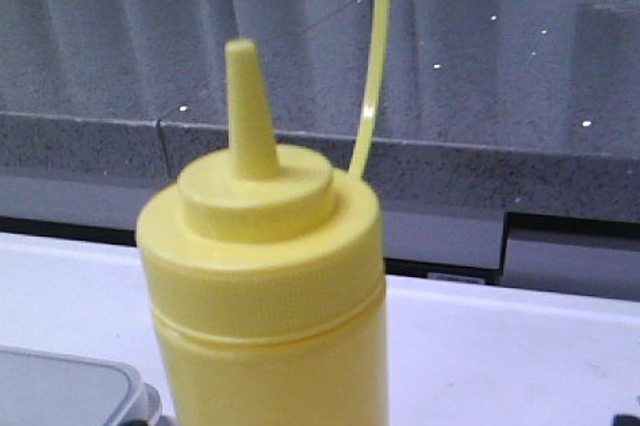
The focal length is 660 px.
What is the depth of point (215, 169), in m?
0.16
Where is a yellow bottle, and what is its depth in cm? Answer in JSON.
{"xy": [261, 248], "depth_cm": 14.9}
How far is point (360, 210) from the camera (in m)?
0.17
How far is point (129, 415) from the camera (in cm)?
29.2
